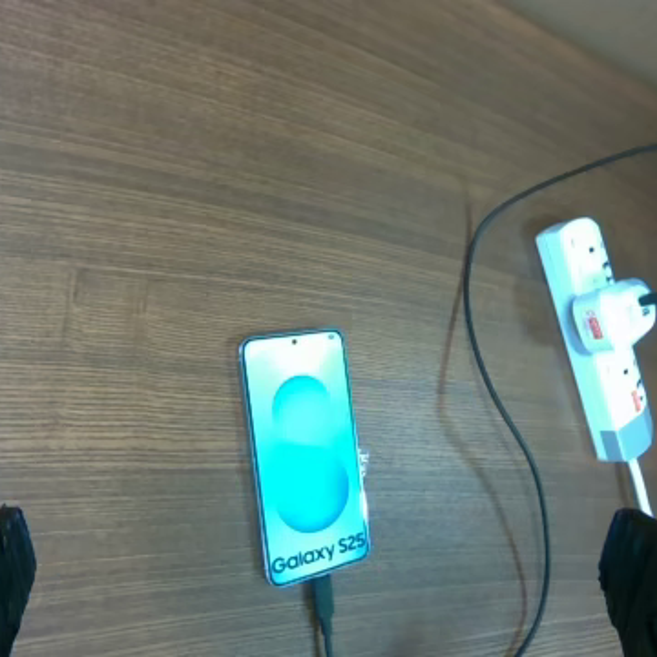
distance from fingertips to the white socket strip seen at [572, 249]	44.9 cm
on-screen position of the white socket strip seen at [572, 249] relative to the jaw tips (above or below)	above
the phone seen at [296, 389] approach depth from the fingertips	23.8 cm
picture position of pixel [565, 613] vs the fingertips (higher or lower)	lower
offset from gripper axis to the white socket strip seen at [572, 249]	right 20.2 cm, down 8.0 cm
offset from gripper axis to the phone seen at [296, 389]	left 1.7 cm, down 11.9 cm
